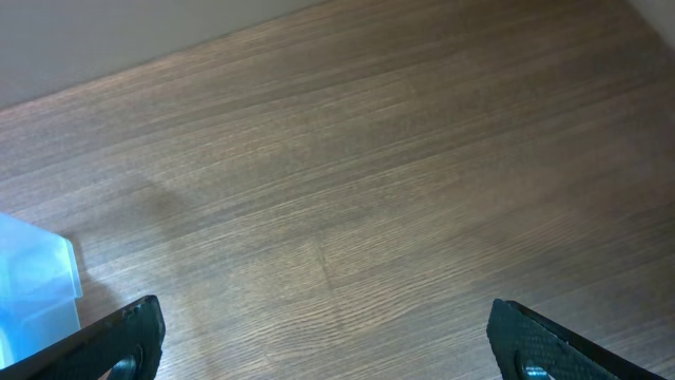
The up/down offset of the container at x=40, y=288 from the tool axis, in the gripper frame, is 0.119 m down.
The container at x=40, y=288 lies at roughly 0.278 m from the camera.
